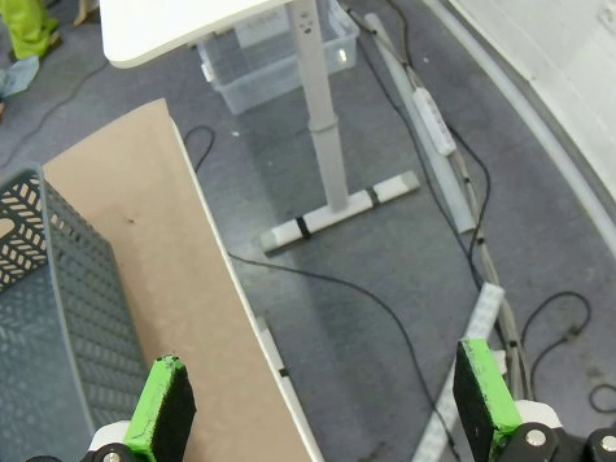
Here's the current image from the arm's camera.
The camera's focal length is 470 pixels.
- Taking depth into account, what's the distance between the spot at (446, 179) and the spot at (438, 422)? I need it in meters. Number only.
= 0.722
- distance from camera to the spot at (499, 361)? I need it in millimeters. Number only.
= 1123
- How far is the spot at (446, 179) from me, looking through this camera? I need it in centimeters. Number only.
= 140.6
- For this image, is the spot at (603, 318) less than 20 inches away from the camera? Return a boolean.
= False
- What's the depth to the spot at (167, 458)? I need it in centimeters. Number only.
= 10.4
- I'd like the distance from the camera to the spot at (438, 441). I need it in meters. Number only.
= 1.074
